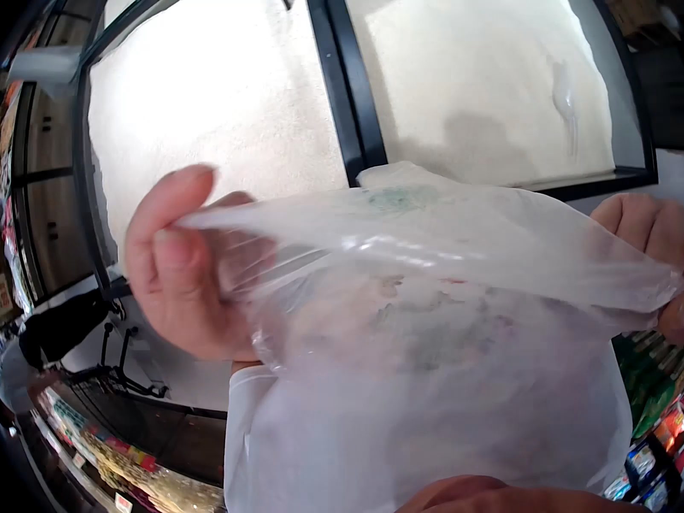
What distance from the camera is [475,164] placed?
47.1 centimetres

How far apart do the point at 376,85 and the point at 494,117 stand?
262 millimetres

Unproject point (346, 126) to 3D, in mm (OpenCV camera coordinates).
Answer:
(4, -192, 356)

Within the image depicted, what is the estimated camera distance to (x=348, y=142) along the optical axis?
0.364 meters

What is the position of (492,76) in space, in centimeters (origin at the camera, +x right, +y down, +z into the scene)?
(33.3, -40.9, 42.0)

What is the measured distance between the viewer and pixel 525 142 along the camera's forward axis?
1.440 ft

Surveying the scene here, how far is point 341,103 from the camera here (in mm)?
345

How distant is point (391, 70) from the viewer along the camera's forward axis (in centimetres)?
44.0

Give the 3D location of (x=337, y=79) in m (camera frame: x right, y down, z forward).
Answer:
(-0.013, -0.266, 0.333)

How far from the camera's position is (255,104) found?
1.507 feet

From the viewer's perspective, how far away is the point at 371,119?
35.1 cm

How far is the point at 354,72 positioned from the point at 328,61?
0.047 meters

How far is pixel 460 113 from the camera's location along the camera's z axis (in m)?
0.445

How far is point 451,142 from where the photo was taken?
46.2 cm
